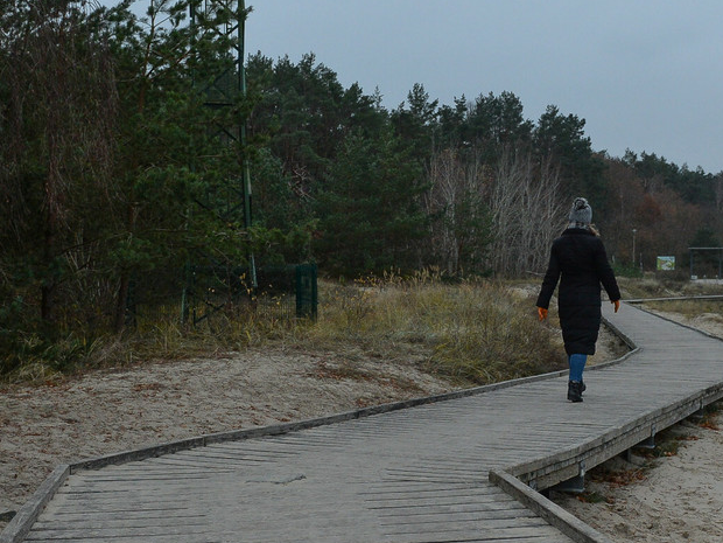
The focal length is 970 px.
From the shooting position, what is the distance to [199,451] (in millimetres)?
7063

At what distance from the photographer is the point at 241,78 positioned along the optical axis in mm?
16840

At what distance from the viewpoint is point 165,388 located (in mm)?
10044

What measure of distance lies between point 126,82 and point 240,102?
7.54 ft

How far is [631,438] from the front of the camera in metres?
8.33

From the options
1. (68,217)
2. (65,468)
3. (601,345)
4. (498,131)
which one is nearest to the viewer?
(65,468)

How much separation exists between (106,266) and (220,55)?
374 centimetres

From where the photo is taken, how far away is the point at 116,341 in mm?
12687

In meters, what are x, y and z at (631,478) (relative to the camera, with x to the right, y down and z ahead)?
(2.35, 1.79, 8.39)

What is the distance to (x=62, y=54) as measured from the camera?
26.9 ft

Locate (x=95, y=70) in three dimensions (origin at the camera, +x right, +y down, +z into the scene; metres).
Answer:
(-2.58, -1.95, 9.43)

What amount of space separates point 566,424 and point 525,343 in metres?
5.77

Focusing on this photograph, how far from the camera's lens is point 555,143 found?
6688cm

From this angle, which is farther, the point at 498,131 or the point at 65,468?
the point at 498,131

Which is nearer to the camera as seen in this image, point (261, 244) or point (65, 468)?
point (65, 468)

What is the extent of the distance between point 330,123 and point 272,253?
35.7 m

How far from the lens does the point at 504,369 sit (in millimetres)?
13009

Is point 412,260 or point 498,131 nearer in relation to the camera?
point 412,260

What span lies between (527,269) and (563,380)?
39759 millimetres

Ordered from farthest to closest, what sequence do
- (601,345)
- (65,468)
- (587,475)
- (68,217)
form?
(601,345) → (68,217) → (587,475) → (65,468)

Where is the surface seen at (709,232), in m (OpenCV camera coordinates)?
(23.07, -2.55, 63.11)

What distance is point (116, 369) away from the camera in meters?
11.4

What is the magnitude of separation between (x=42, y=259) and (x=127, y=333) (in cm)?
198
